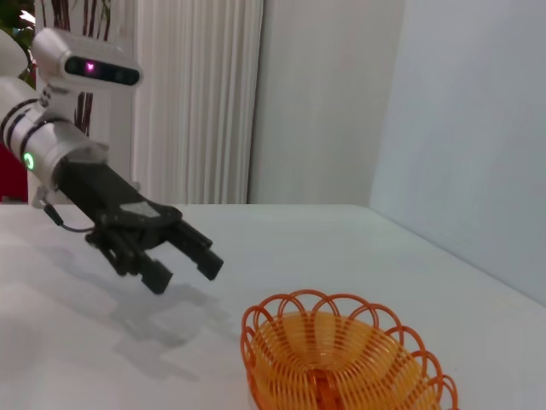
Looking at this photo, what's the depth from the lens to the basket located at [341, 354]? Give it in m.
Looks like 0.388 meters.
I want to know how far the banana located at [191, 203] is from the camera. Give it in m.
The camera can't see the banana from here.
